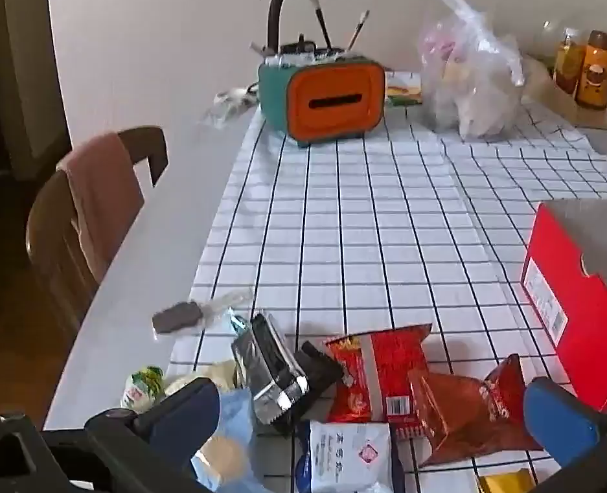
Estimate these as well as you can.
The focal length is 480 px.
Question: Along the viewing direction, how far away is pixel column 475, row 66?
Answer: About 767 mm.

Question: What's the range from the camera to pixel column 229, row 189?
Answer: About 723 mm.

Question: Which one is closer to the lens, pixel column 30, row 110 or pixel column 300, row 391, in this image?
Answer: Pixel column 300, row 391.

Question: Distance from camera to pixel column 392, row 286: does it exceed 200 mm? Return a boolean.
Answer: True

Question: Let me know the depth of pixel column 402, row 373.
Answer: About 390 mm.

